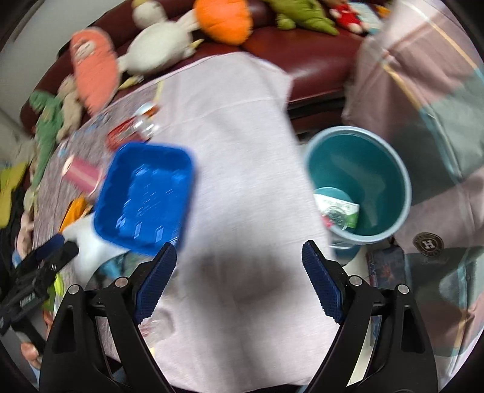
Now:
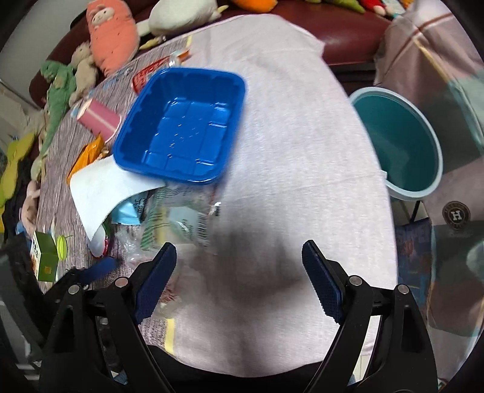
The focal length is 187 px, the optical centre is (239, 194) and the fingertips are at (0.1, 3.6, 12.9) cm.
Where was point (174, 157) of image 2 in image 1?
[143, 224]
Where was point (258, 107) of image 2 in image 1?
[210, 174]
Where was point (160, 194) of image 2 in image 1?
[134, 255]
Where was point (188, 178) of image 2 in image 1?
[153, 246]
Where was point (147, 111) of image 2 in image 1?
[116, 184]
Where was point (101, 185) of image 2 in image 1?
[87, 248]
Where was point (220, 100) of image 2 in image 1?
[177, 169]
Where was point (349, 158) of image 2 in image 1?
[289, 223]
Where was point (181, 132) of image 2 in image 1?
[147, 201]
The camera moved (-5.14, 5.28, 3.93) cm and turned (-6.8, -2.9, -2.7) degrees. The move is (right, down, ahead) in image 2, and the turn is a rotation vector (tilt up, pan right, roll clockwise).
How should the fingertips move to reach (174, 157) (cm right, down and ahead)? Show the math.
Same point in image 1: (143, 224)
Lens distortion: too large to triangulate
Depth by eye ≈ 21.3 cm
Right of the camera ≈ -7.8 cm
Down from the camera ≈ -4.5 cm
Offset = (right, down, depth) - fingertips = (-7.8, -4.5, 21.3) - (0.1, 3.6, 12.9) = (-7.9, -8.1, 8.4) cm
If I closed now, would that point be between the fingertips? no
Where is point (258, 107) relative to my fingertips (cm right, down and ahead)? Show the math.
Same point in image 1: (210, 174)
Lens distortion: too large to triangulate
Depth by eye ≈ 22.5 cm
Right of the camera ≈ 2.6 cm
Down from the camera ≈ -11.5 cm
Offset = (right, down, depth) - fingertips = (2.6, -11.5, 22.5) - (0.1, 3.6, 12.9) = (2.5, -15.1, 9.6) cm
If I closed now, would that point be between the fingertips? no
